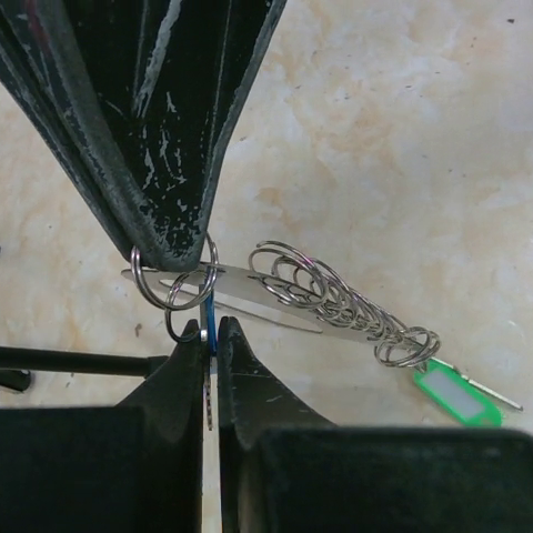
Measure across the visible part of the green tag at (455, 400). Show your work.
Physical size ≈ 1.9 cm
Edges: (447, 411), (470, 384)
Apparent size = √((470 - 447)² + (411 - 384)²) = 35 px
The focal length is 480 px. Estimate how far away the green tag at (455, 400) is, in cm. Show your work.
Distance = focal length × physical size / apparent size = 480 × 1.9 / 35 = 26.1 cm
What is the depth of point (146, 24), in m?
0.082
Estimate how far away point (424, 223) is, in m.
0.290
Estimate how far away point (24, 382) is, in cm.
41.1
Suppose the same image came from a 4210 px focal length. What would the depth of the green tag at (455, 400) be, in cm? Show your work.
Distance = focal length × physical size / apparent size = 4210 × 1.9 / 35 = 228.5 cm
